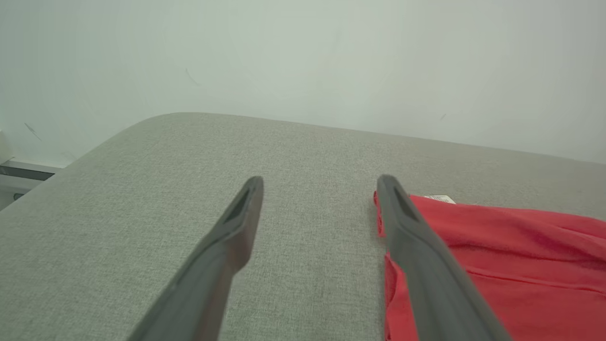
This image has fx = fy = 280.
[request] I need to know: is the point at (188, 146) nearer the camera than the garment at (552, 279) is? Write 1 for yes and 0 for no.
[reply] 0
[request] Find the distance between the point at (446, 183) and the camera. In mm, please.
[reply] It's 330 mm away.
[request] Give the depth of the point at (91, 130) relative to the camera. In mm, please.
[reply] Roughly 723 mm.
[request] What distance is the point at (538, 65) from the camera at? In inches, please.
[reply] About 21.7 in.
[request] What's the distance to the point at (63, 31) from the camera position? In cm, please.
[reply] The depth is 60.9 cm.
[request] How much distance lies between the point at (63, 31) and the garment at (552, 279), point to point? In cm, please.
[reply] Estimated: 92.1 cm.
